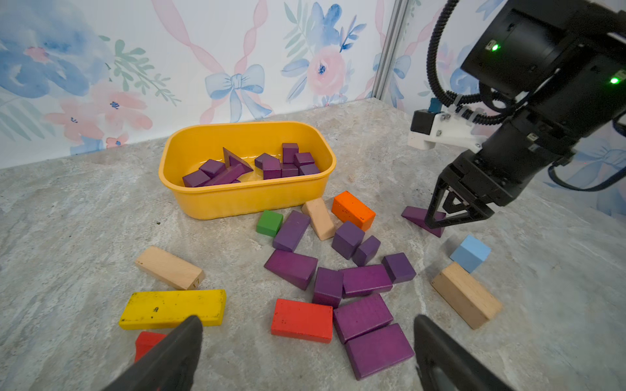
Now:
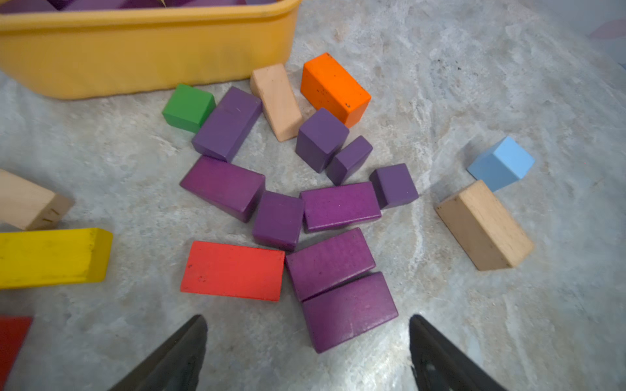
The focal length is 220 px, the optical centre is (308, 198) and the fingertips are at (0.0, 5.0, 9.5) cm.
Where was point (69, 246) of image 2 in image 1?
[209, 299]
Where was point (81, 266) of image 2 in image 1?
[216, 311]
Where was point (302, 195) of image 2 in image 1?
[340, 271]
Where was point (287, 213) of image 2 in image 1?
[332, 282]
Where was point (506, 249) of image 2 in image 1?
[482, 306]
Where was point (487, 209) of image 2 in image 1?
[462, 279]
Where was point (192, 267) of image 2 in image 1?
[277, 314]
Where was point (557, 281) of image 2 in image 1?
[540, 341]
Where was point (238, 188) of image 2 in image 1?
[302, 266]
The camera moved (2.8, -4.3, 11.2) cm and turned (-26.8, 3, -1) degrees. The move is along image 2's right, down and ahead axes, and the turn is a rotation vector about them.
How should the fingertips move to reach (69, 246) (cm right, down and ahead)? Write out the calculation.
Match in image 1: (209, 299)
Lens distortion: small
Without the rotation = (209, 299) rotated by (26.8, -3, 1) degrees = (204, 189)
Parallax in x = 204 - 69 = 135 px
Pixels from centre = 204 - 308 = -104 px
Depth = (focal length * move right - pixels from centre * move ahead) / parallax = (220 * 2.8 - (-104) * 11.2) / 135 = (616 - (-1164.8)) / 135 = 1780.8 / 135 = 13.2 cm
Right of the camera ~ -14.4 cm
Down from the camera ~ 2.7 cm
Offset = (right, down, depth) - fingertips = (-14.4, 2.7, 13.2) - (0.0, 5.0, 9.5) = (-14.4, -2.3, 3.7) cm
If I closed now, would that point be between the fingertips? no
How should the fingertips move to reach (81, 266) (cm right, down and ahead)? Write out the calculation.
Match in image 1: (216, 311)
Lens distortion: small
Without the rotation = (216, 311) rotated by (26.8, -3, 1) degrees = (212, 199)
Parallax in x = 212 - 81 = 131 px
Pixels from centre = 212 - 308 = -96 px
Depth = (focal length * move right - pixels from centre * move ahead) / parallax = (220 * 2.8 - (-96) * 11.2) / 131 = (616 - (-1075.2)) / 131 = 1691.2 / 131 = 12.9 cm
Right of the camera ~ -13.4 cm
Down from the camera ~ 3.8 cm
Offset = (right, down, depth) - fingertips = (-13.4, 3.8, 12.9) - (0.0, 5.0, 9.5) = (-13.4, -1.2, 3.4) cm
If I closed now, would that point be between the fingertips? no
